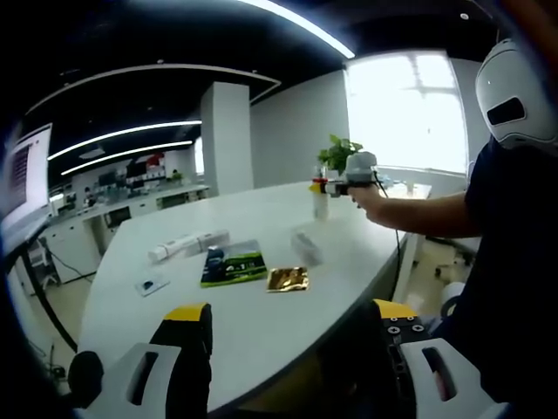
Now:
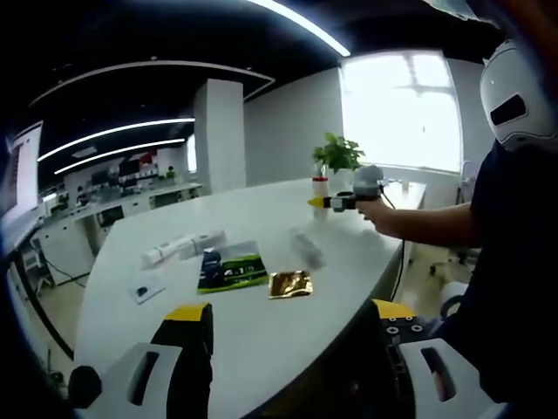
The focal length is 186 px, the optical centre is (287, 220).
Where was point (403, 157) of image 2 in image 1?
[408, 159]
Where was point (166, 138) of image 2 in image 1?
[174, 140]
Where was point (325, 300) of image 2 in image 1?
[321, 295]
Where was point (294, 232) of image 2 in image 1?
[294, 232]
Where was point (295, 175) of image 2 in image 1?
[300, 178]
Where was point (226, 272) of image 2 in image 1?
[228, 268]
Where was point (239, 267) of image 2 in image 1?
[240, 263]
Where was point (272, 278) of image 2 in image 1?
[271, 273]
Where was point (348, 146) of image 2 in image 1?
[353, 148]
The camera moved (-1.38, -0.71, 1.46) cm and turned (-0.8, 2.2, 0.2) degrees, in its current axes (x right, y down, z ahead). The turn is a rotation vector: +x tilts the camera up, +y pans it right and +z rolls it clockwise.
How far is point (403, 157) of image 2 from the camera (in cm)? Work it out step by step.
In image 1: (408, 159)
Lens distortion: too large to triangulate
Estimated depth ≈ 197.6 cm
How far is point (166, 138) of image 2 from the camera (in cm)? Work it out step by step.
In image 1: (174, 140)
Lens distortion: too large to triangulate
Estimated depth ≈ 408.8 cm
